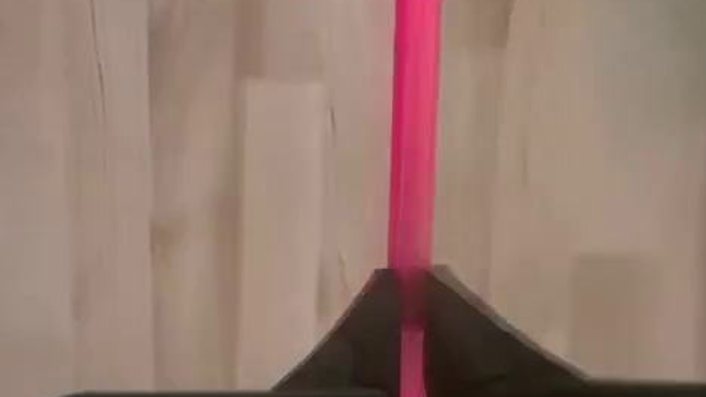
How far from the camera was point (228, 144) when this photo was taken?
26.2cm

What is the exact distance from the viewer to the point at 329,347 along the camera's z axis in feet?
0.223

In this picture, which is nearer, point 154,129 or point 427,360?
point 427,360

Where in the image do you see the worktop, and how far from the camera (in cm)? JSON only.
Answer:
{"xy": [106, 157], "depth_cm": 26.6}

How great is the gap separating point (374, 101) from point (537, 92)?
85mm

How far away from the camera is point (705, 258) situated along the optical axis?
26.0cm

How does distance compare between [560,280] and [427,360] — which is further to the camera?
[560,280]

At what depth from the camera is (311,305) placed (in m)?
0.270

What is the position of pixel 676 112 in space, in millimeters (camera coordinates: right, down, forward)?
(169, -45, 252)

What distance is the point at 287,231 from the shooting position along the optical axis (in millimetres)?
266

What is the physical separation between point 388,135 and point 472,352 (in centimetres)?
19.9

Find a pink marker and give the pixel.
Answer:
[414, 127]

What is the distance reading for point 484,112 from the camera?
0.255 m

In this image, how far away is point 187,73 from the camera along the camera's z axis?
25.9 centimetres

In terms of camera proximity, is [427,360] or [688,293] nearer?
[427,360]

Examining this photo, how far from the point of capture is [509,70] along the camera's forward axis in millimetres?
252

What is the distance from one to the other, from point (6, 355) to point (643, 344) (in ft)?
1.191

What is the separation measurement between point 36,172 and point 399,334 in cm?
26.8

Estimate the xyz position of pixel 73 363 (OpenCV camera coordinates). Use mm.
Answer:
(-162, 95, 280)
